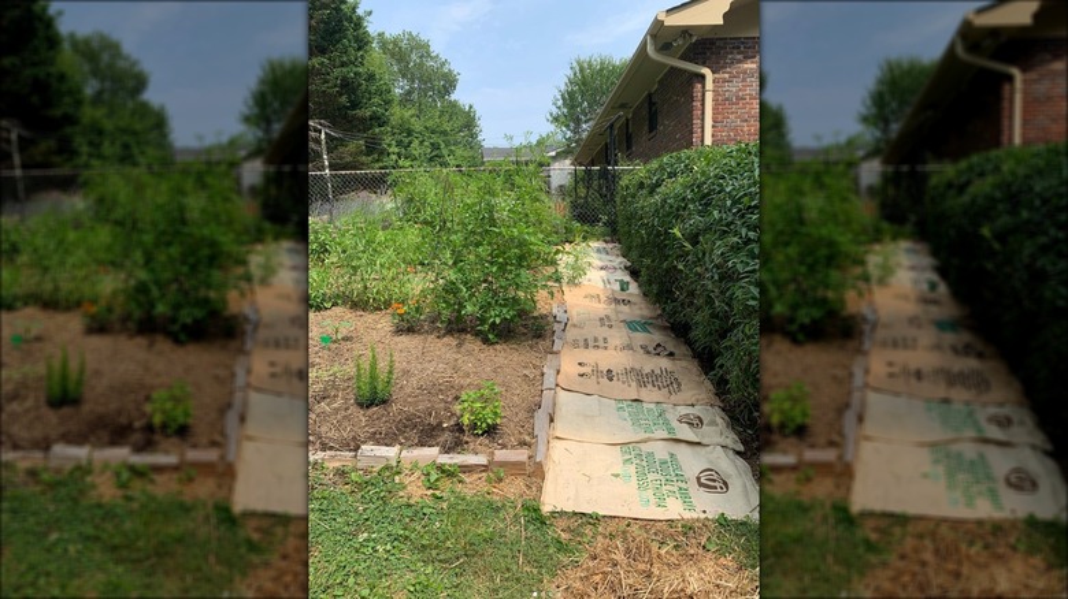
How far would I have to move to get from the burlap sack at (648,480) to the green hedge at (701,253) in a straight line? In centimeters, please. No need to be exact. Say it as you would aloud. one hundred thirty centimetres
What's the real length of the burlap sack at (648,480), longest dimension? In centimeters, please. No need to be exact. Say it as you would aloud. ninety-nine centimetres
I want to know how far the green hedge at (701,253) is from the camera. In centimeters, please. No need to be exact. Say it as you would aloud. four hundred seventy-six centimetres
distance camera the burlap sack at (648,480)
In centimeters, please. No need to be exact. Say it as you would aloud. four hundred eighteen centimetres
